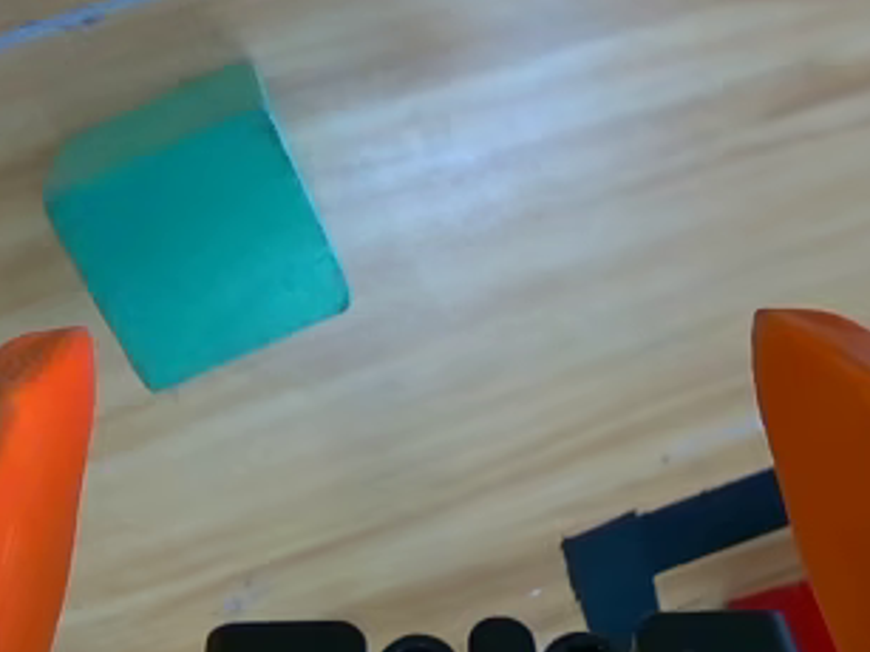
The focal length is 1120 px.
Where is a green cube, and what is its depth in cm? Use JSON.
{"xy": [199, 225], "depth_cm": 18.7}
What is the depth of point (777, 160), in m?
0.244
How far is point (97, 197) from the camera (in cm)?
18.3
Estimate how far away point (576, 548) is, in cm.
27.7
